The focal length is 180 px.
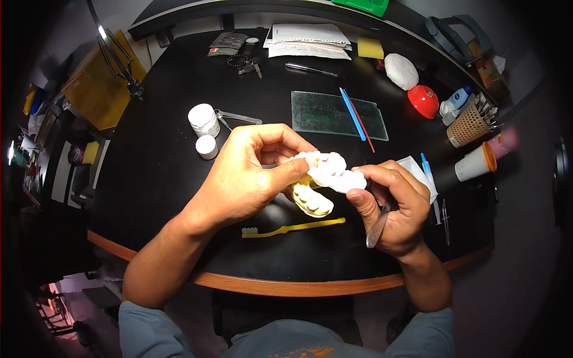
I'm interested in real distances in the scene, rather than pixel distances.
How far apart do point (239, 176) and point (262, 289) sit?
17.9 centimetres

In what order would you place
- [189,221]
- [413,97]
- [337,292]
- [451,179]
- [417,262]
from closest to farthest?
[189,221], [417,262], [337,292], [413,97], [451,179]

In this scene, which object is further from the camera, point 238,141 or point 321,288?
point 321,288

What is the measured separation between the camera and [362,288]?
24.2cm

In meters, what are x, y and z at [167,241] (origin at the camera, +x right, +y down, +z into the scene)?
(-0.122, 0.058, 0.152)

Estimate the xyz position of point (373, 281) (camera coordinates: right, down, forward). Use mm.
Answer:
(144, 159, 248)

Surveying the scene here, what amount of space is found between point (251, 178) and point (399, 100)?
52.5 centimetres

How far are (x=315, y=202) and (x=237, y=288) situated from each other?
0.583ft

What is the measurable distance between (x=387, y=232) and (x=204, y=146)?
0.912 ft

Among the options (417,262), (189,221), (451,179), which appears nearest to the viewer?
(189,221)

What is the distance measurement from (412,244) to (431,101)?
16.99 inches

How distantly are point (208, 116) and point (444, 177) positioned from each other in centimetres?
69.1

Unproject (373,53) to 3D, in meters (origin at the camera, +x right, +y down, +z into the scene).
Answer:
(0.261, -0.396, 0.400)

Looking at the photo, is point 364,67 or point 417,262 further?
point 364,67

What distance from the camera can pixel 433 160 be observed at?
47.1cm

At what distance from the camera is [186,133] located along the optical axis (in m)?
0.296

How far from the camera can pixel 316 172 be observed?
0.176 metres

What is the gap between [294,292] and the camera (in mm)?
237

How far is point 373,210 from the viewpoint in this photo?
0.165 m

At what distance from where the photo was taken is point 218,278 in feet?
0.756

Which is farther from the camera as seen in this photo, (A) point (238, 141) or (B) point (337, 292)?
(B) point (337, 292)

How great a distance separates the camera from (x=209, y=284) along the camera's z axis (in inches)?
8.92

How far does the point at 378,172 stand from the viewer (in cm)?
16.1
